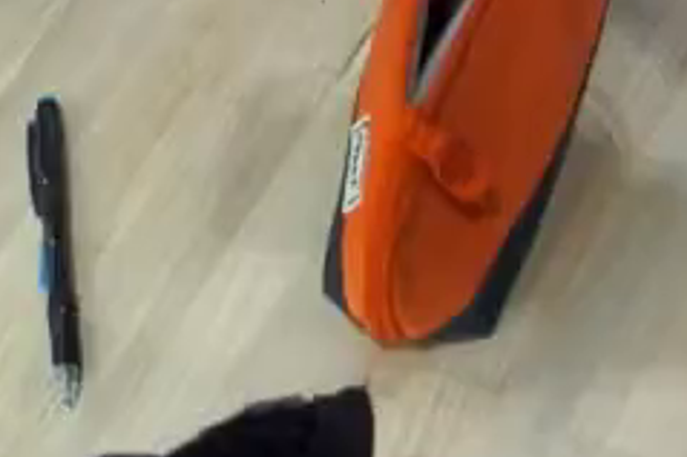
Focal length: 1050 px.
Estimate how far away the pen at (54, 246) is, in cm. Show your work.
Physical span ≈ 14.2 cm
Endpoints: (42, 99), (67, 405)
Apparent span = √((67 − 42)² + (405 − 99)²) = 307 px
Distance = focal length × physical span ÷ apparent span = 1050 × 14.2 ÷ 307 = 48.6 cm
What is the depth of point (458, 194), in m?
0.376
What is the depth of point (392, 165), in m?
0.364
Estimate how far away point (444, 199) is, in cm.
37.7
